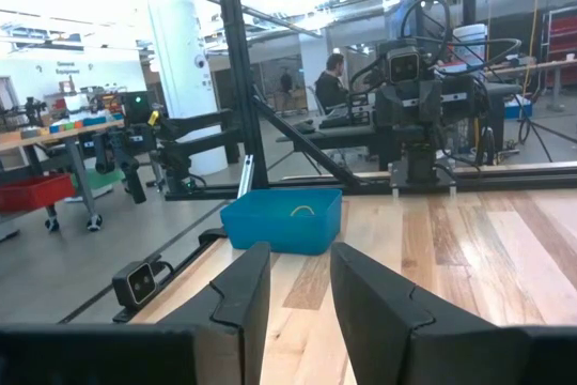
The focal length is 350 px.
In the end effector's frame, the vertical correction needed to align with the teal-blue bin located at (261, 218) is 16.6 cm down.
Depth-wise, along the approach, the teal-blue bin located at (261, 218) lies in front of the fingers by 39.0 cm.
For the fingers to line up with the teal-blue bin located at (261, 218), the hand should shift 2.4 cm to the left.
